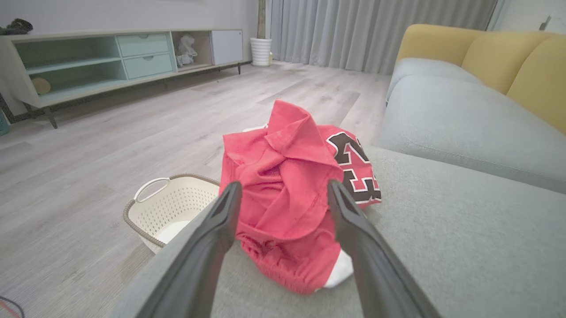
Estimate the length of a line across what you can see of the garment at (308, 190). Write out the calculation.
Real size ≈ 17.4 cm
Edge pixels: (238, 239), (363, 153)
Apparent size = √((363 - 238)² + (239 - 153)²) = 152 px
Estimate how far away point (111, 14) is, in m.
1.613
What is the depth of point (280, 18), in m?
3.561
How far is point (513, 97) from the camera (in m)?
1.115
